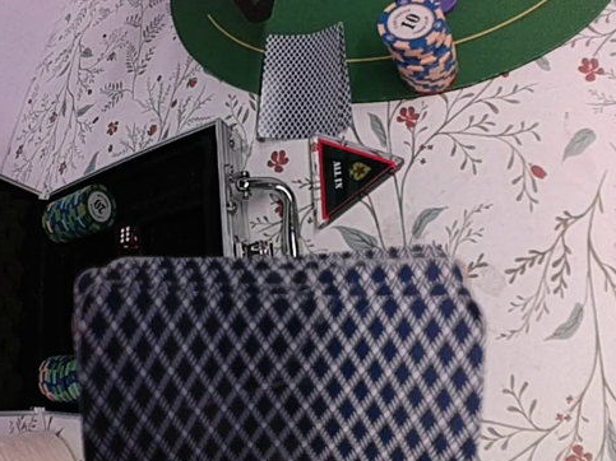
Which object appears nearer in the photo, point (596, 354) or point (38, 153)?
point (596, 354)

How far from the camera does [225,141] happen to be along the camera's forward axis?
29.2 centimetres

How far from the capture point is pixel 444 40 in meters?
0.229

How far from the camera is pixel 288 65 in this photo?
0.309m

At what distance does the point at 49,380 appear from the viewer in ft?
0.938

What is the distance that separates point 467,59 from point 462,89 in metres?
0.024

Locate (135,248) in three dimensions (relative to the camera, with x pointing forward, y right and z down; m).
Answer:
(0.317, -0.133, 0.014)

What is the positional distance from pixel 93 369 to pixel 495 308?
0.721 feet

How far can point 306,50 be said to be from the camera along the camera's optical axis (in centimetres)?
30.9

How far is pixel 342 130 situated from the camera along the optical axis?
0.948ft

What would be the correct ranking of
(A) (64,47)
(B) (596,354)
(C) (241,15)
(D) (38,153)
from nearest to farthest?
(B) (596,354) → (C) (241,15) → (D) (38,153) → (A) (64,47)

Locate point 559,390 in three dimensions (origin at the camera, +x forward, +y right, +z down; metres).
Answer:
(0.200, 0.138, 0.087)

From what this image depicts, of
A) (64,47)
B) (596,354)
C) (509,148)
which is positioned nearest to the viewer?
(596,354)

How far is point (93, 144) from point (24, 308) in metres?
0.178

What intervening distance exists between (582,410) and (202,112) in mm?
346

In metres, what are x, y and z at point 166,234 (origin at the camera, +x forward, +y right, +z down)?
(0.313, -0.106, 0.003)

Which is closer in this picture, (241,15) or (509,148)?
(509,148)

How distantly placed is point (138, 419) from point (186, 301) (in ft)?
0.062

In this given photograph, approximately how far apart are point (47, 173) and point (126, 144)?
0.131m

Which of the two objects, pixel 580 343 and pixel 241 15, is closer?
pixel 580 343

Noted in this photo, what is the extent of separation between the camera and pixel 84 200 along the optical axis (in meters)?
0.318

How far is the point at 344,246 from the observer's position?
10.64 inches

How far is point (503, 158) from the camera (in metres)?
0.244
